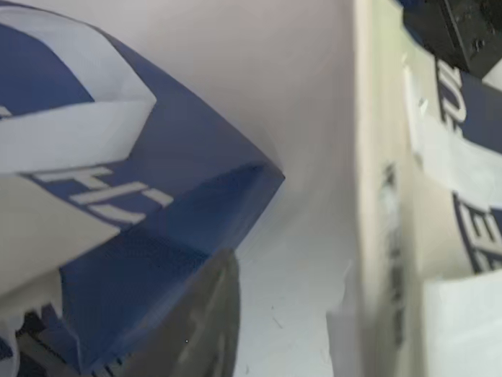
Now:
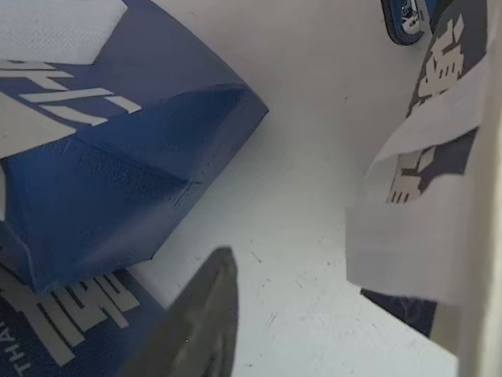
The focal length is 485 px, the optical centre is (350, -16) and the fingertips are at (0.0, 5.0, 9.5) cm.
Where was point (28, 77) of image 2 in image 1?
[75, 178]
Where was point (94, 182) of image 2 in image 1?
[131, 266]
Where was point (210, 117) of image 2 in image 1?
[233, 193]
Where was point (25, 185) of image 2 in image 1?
[73, 276]
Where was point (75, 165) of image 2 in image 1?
[115, 256]
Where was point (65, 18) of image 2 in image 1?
[108, 121]
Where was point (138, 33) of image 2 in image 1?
[167, 118]
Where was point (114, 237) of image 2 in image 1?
[148, 314]
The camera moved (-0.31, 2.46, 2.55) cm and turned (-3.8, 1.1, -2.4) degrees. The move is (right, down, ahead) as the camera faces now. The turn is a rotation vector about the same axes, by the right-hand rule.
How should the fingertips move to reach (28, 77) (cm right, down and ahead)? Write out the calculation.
Same point in image 1: (75, 178)
Lens distortion: small, but non-square pixels can throw off triangulation
Depth by eye ~ 16.9 cm
Right of the camera ~ -11.4 cm
Down from the camera ~ 3.1 cm
From the fingertips = (right, down, depth) - fingertips = (-11.4, 3.1, 16.9) - (0.0, 5.0, 9.5) = (-11.4, -1.9, 7.4) cm
Between the fingers? no
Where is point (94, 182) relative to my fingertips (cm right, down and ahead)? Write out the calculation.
Same point in image 1: (131, 266)
Lens distortion: small, but non-square pixels can throw off triangulation
Depth by eye ~ 18.7 cm
Right of the camera ~ -10.0 cm
Down from the camera ~ 7.2 cm
From the fingertips = (right, down, depth) - fingertips = (-10.0, 7.2, 18.7) - (0.0, 5.0, 9.5) = (-10.0, 2.2, 9.2) cm
Between the fingers? no
